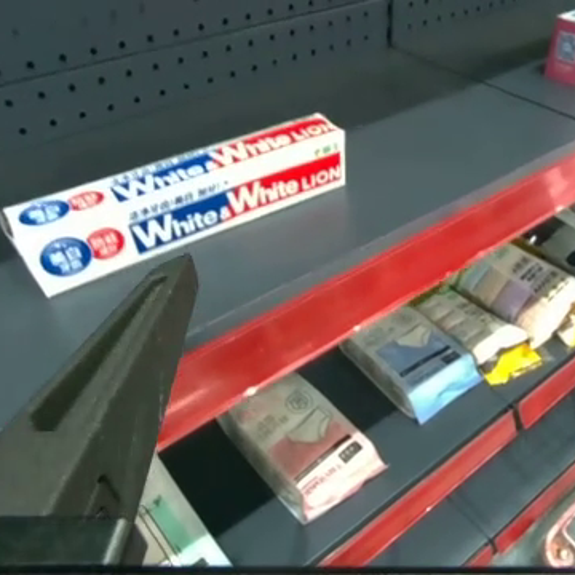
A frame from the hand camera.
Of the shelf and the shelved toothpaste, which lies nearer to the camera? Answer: The shelved toothpaste
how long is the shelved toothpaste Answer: 7.8 inches
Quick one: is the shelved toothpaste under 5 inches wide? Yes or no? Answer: Yes
